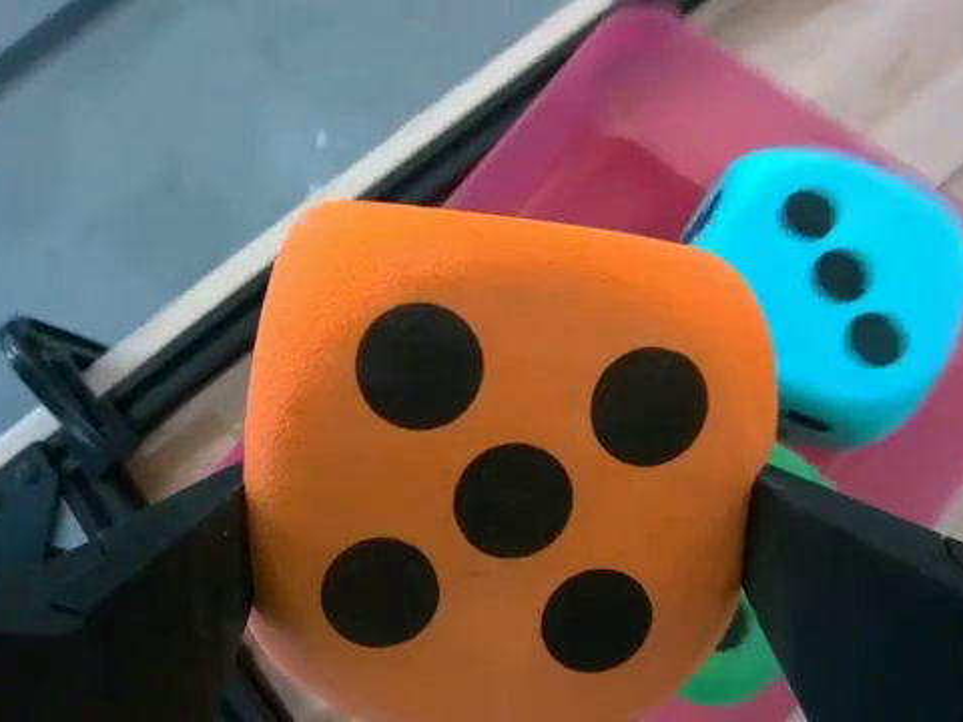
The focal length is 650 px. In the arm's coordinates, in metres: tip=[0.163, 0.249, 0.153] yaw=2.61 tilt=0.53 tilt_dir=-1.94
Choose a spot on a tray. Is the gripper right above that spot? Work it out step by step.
Tray: pixel (596, 101)
Where the gripper would land: (500, 479)
Error right in the picture ≈ 0.044 m
Error up in the picture ≈ 0.163 m
Picture right, in the arm's axes = (cos(yaw), sin(yaw)) = (cos(2.61), sin(2.61)) = (-0.862, 0.507)
Picture up, in the arm's axes = (-sin(yaw), cos(yaw)) = (-0.507, -0.862)
Move = error right × picture right + error up × picture up = 0.044 × (-0.862, 0.507) + 0.163 × (-0.507, -0.862) = (-0.121, -0.118) m
Goal = tip + move = (0.163, 0.249) + (-0.121, -0.118) = (0.042, 0.131) m
Distance to move = √((-0.121)² + (-0.118)²) = 0.169 m
Lined up (within 0.02 m)? 0.169 ≥ 0.02, so no
